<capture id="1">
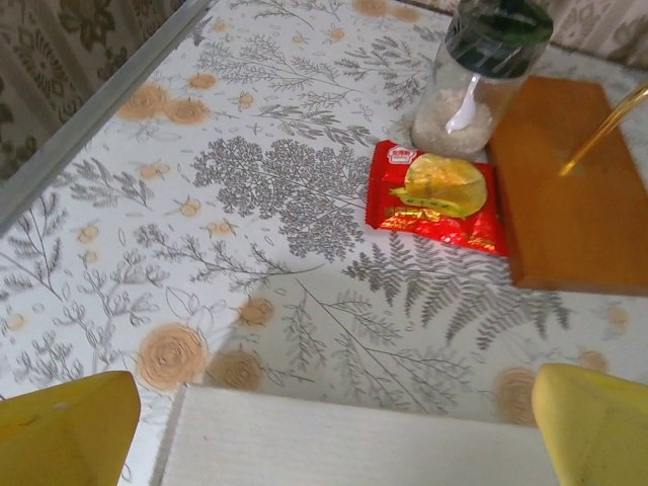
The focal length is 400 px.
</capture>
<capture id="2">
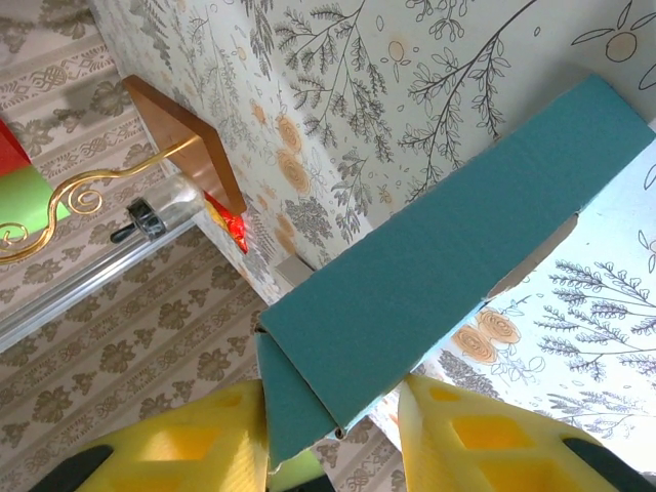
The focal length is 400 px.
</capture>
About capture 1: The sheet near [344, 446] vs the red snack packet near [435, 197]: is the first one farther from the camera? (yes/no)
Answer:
no
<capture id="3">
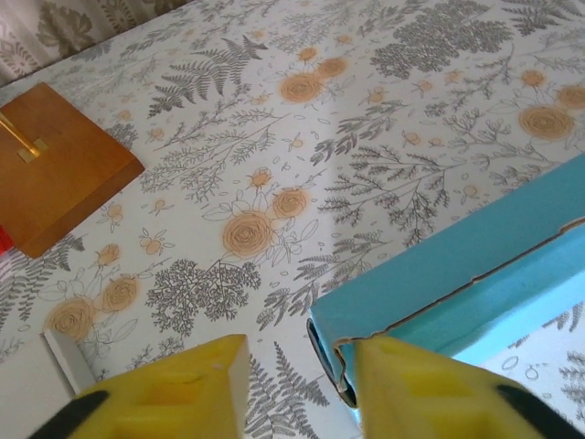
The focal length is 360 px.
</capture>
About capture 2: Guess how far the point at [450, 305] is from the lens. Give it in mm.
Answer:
Looks like 92 mm.
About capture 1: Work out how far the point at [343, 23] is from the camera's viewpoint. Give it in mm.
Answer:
Estimated at 412 mm.
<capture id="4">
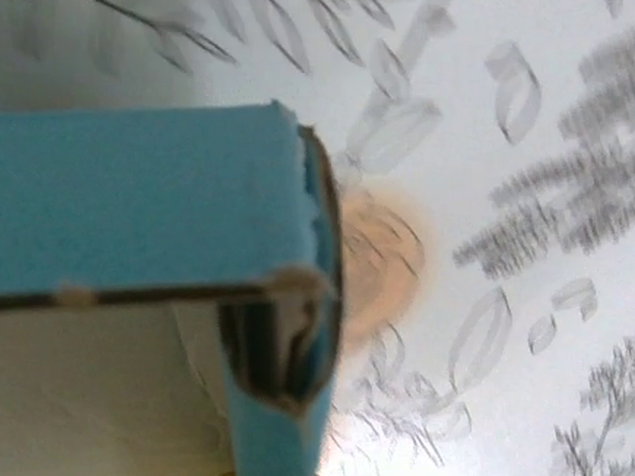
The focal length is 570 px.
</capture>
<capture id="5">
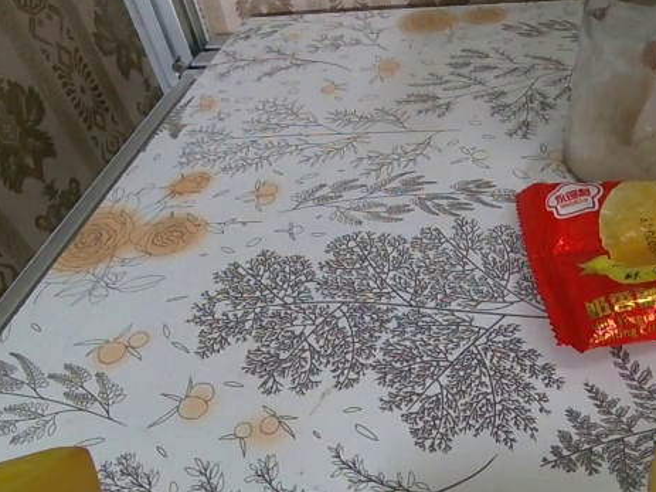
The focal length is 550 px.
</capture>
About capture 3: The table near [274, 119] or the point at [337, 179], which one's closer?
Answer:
The point at [337, 179], I think.
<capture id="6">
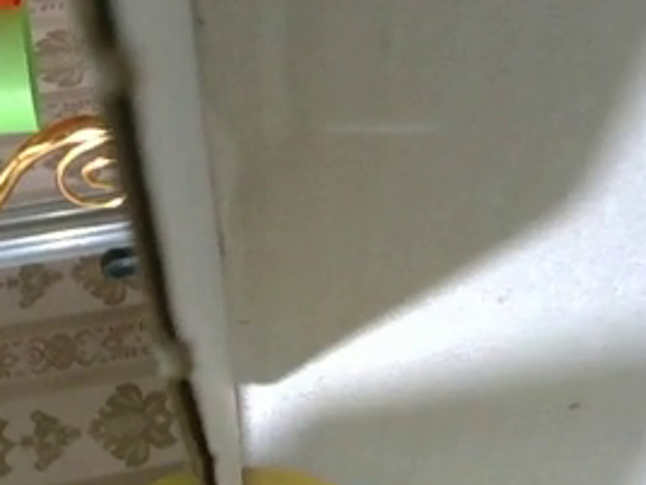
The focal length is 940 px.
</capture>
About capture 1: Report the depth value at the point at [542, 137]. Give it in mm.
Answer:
It's 328 mm away.
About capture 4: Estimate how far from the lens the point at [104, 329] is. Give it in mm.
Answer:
84 mm or so.
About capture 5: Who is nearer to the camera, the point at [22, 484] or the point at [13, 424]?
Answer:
Looks like the point at [22, 484].
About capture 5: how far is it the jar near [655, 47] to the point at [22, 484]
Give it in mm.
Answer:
The distance is about 220 mm.
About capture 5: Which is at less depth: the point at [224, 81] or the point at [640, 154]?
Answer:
It's the point at [640, 154].
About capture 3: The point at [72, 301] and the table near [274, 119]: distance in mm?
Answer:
About 232 mm.
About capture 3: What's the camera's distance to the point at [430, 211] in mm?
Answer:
264 mm, roughly.
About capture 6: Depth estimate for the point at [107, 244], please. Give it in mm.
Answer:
I'd say 824 mm.
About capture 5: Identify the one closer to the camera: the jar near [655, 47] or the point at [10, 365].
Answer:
That's the jar near [655, 47].
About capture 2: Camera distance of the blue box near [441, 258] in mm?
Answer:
Maybe 95 mm.
